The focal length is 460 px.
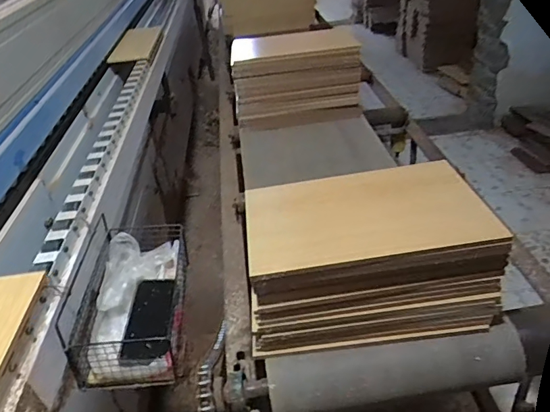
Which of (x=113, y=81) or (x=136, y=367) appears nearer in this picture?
(x=136, y=367)

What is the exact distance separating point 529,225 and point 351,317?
1746 mm

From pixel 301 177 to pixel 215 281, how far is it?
891 millimetres

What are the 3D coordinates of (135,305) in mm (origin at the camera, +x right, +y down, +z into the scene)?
(-223, 160, 735)

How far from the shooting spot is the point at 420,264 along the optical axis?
0.662 metres

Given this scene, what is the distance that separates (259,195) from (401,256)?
0.280m

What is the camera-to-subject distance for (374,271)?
661 mm

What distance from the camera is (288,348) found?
2.370ft

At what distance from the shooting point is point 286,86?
1.460 metres

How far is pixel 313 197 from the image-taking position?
0.787 meters

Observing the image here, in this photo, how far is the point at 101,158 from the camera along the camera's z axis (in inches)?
35.04

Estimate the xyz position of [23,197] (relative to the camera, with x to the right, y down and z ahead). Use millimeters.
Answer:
(-438, -15, 799)

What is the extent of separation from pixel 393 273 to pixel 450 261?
3.26 inches

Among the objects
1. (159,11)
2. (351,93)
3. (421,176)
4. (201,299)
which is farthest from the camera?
(159,11)

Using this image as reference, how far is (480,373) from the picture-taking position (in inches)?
27.90

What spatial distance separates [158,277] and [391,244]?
1.322ft

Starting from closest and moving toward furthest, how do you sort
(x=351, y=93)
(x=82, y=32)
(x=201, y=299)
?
(x=82, y=32), (x=351, y=93), (x=201, y=299)

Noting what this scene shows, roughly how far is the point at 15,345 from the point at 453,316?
1.986 ft

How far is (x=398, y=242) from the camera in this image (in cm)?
65.7

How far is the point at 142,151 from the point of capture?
163.2cm

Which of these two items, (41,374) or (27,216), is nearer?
(41,374)

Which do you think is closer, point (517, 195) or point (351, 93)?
point (351, 93)

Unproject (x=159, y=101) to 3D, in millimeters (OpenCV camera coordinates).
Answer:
(-454, -412, 1811)
